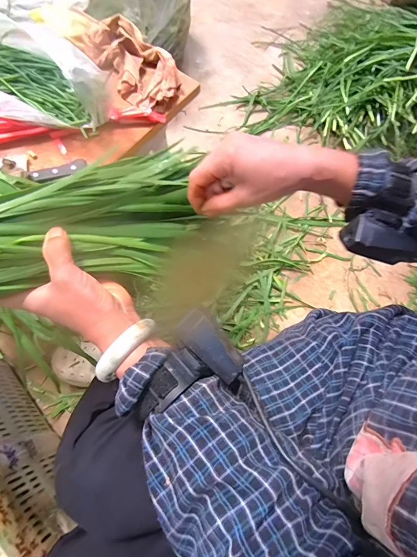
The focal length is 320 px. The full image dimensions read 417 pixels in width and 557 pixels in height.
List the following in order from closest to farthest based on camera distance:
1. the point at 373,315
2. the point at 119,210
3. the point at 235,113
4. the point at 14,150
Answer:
the point at 119,210
the point at 373,315
the point at 14,150
the point at 235,113

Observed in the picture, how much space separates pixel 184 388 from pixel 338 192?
0.771 feet

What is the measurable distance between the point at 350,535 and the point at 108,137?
2.044 feet

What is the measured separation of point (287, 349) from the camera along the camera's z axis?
35.8cm

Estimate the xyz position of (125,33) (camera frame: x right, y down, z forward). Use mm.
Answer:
(-162, -479, 623)

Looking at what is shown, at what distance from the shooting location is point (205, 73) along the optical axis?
3.470 ft

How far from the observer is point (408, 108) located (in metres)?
0.864

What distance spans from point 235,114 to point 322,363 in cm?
87.8

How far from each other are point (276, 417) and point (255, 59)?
1.167m

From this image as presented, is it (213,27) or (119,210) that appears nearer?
(119,210)

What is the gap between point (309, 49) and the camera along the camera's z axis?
3.548 ft

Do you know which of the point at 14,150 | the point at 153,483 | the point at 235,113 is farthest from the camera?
the point at 235,113

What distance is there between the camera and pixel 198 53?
1.072 m

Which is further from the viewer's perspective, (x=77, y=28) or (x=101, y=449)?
(x=77, y=28)

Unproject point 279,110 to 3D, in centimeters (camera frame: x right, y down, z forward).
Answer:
(22.0, -52.0, 98.5)

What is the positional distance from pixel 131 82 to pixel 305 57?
0.757 metres

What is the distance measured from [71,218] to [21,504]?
0.396m

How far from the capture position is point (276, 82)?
3.353ft

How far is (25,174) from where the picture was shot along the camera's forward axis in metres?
0.516

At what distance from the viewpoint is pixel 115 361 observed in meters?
0.267

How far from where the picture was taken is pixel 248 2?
1.169 meters

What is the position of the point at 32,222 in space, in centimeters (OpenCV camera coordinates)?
(-15.7, -4.9, 28.3)

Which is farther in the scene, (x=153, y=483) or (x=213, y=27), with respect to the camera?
(x=213, y=27)
